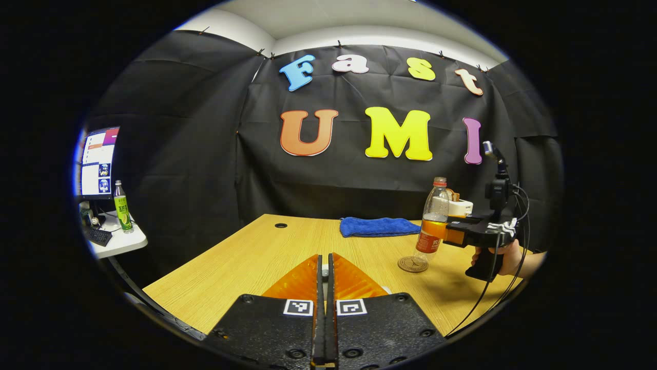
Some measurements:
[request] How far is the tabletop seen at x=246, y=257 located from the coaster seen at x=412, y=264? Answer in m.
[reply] 0.442
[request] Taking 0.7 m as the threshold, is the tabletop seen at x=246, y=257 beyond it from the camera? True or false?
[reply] False.
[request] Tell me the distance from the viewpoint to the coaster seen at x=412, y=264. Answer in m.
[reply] 0.349
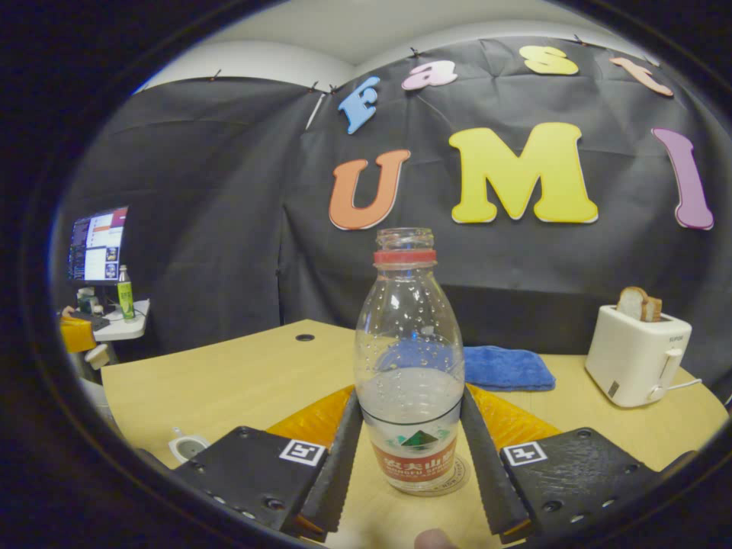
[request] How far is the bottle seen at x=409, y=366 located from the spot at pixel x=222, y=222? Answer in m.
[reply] 1.137
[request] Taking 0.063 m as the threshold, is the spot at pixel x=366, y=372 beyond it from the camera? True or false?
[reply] True.
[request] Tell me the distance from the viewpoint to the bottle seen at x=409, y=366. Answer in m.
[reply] 0.106
